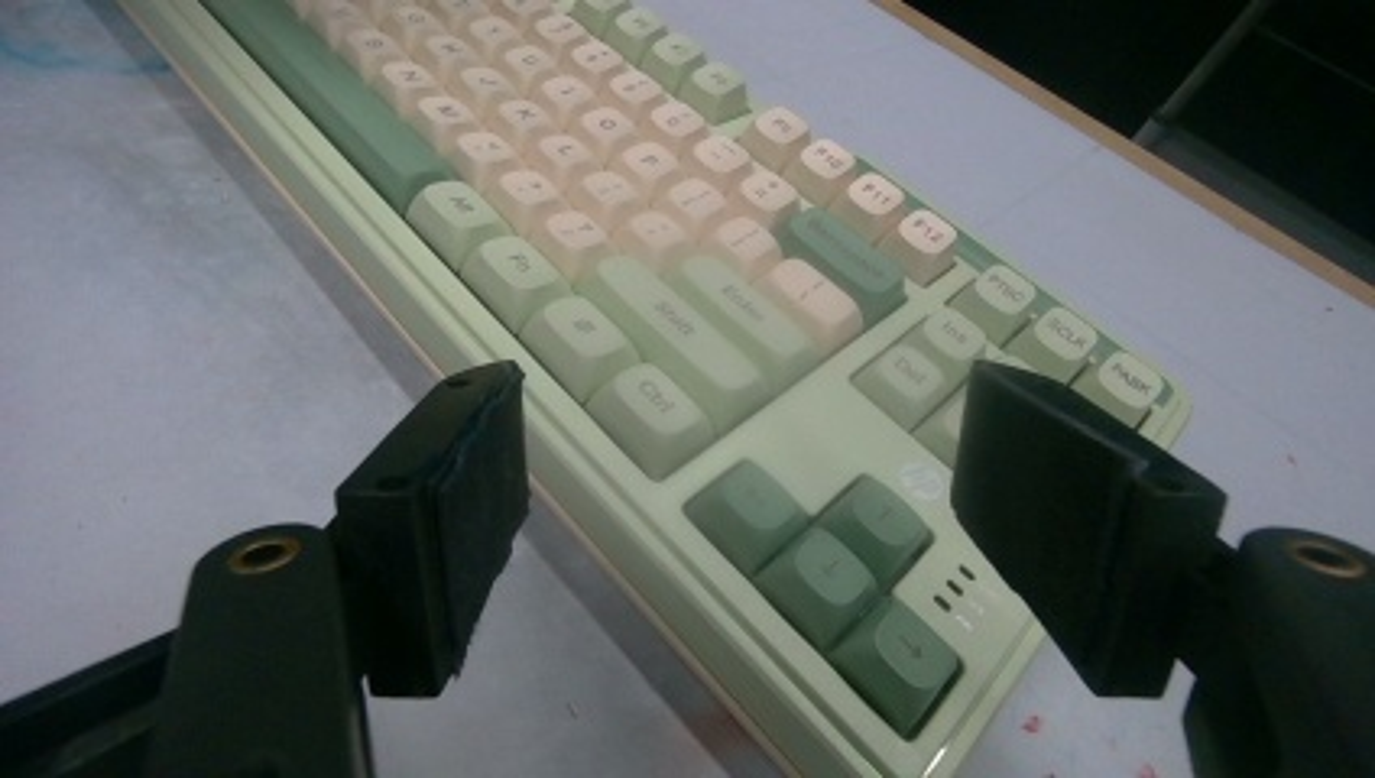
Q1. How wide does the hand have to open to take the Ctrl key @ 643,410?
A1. About 2.2 cm.

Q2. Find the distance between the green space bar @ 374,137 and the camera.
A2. About 17.9 cm.

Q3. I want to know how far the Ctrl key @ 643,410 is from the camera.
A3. About 14.4 cm.

